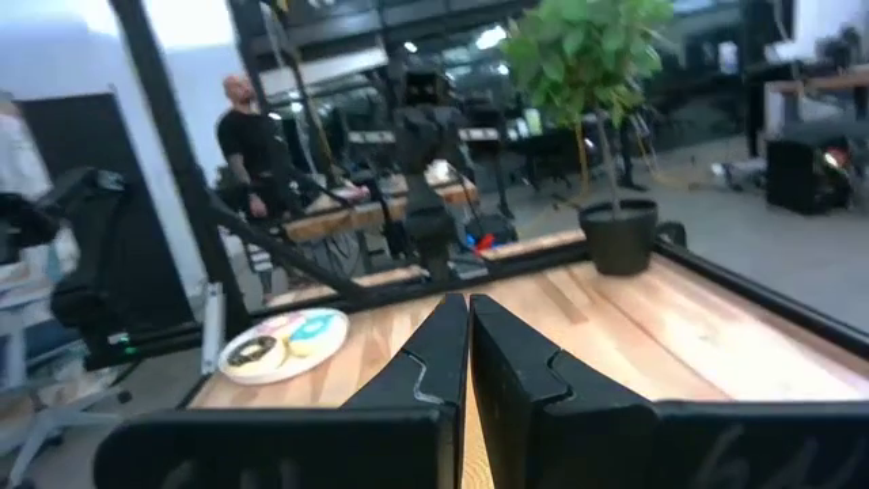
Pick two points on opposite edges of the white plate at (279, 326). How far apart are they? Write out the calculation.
True size ~ 18.4 cm
Edge pixels: (222, 371), (348, 320)
Apparent size = sqrt((348 - 222)**2 + (371 - 320)**2) = 136 px
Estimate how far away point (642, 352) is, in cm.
48.0
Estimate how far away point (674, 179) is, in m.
4.754
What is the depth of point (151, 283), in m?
3.029
